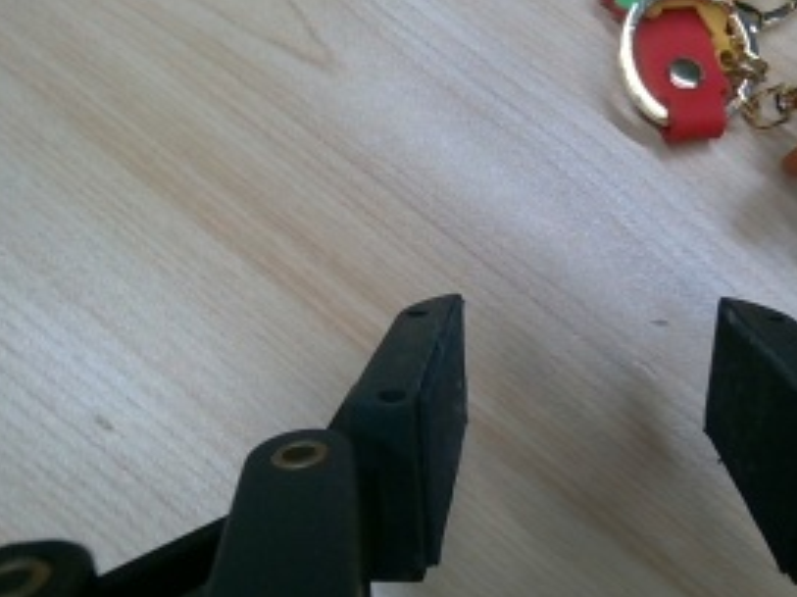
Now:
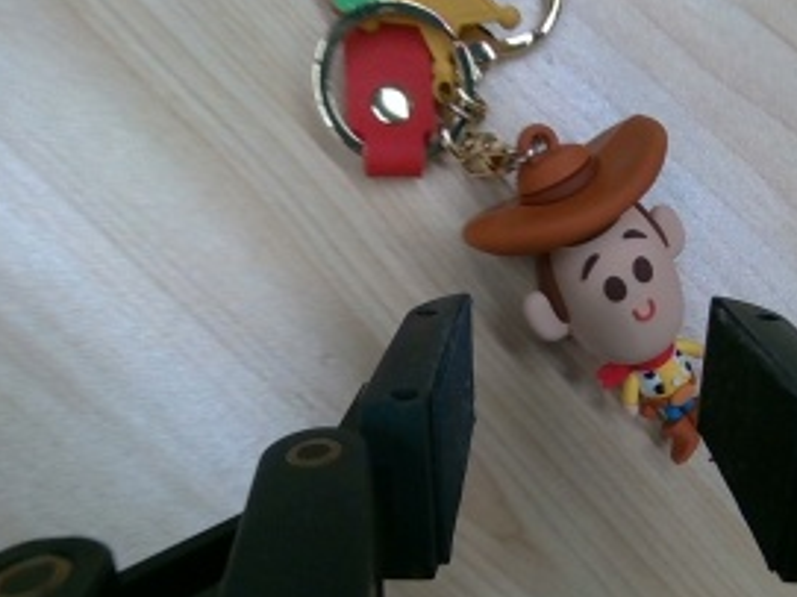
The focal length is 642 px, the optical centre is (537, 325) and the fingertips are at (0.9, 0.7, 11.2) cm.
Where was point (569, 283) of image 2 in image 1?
out of view
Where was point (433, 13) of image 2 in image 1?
out of view
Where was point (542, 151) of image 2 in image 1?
out of view
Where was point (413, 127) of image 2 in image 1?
[709, 89]
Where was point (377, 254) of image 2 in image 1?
[687, 215]
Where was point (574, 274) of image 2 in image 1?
out of view
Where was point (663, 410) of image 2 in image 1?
out of view
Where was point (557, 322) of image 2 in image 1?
out of view
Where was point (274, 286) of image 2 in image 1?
[601, 259]
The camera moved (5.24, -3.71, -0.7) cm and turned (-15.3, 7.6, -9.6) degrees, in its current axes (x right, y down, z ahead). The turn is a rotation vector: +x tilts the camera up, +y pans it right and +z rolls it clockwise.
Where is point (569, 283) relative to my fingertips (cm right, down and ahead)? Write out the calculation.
Match in image 1: out of view, so can't triangulate
Estimated depth ~ 12.2 cm
Right of the camera = (x - centre x) * depth / focal length = (569 - 537) * 12.2 / 642 = 0.6 cm
Down from the camera = (y - centre y) * depth / focal length = (283 - 325) * 12.2 / 642 = -0.8 cm
From the fingertips = (right, down, depth) - fingertips = (0.6, -0.8, 12.2) - (0.9, 0.7, 11.2) = (-0.3, -1.5, 1.0) cm
Between the fingers? maybe
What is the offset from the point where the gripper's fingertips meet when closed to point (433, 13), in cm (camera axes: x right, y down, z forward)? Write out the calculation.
Match in image 1: out of view, so can't triangulate
Estimated depth ~ 11.9 cm
Right of the camera = (x - centre x) * depth / focal length = (433 - 537) * 11.9 / 642 = -1.9 cm
Down from the camera = (y - centre y) * depth / focal length = (13 - 325) * 11.9 / 642 = -5.8 cm
From the fingertips = (right, down, depth) - fingertips = (-1.9, -5.8, 11.9) - (0.9, 0.7, 11.2) = (-2.8, -6.5, 0.7) cm
Between the fingers? no
